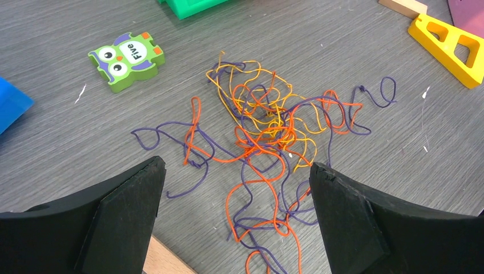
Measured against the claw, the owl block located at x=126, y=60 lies left.
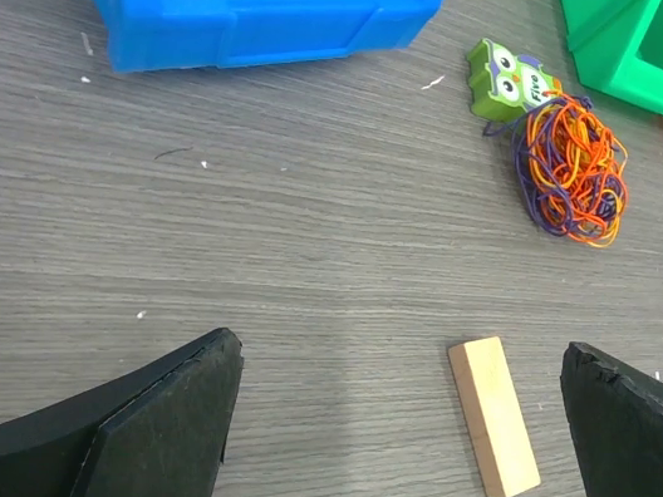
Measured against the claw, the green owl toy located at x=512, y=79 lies right.
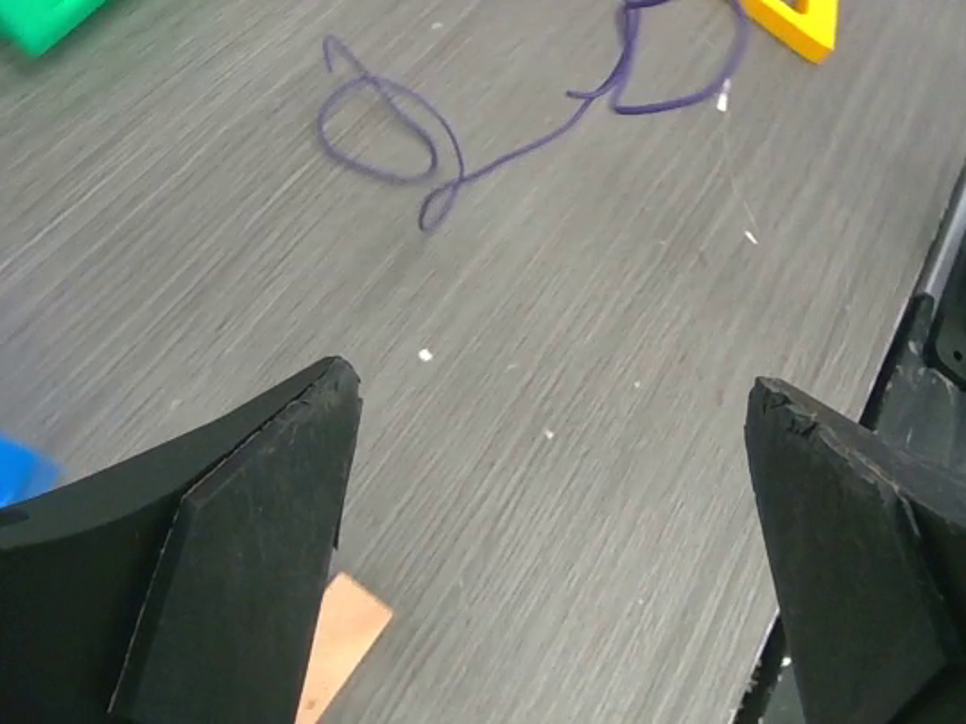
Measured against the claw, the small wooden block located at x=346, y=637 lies left.
